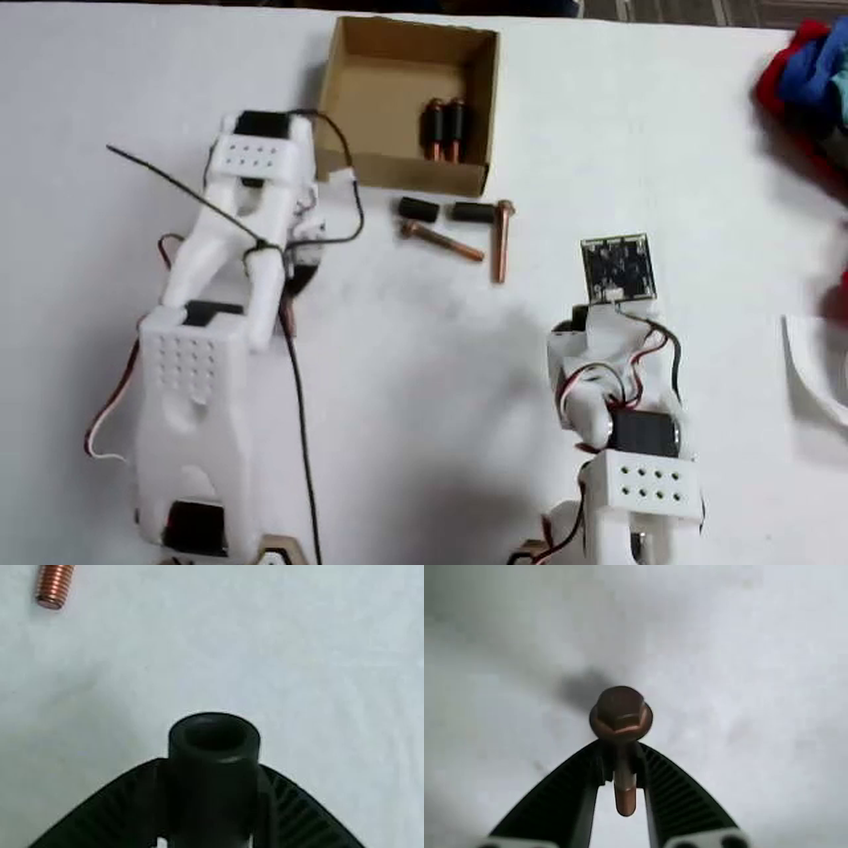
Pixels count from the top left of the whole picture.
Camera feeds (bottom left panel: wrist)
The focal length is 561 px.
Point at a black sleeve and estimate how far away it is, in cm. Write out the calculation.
Pixel: (213, 799)
Endpoints: (172, 801), (260, 803)
Span in pixels = √((260 − 172)² + (803 − 801)²) = 88 px
Real span ≈ 2.0 cm
Depth = focal length × real span / span in pixels = 561 × 2.0 / 88 = 12.8 cm
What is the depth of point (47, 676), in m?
0.18
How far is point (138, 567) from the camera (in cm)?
19.1
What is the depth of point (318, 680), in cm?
18.7
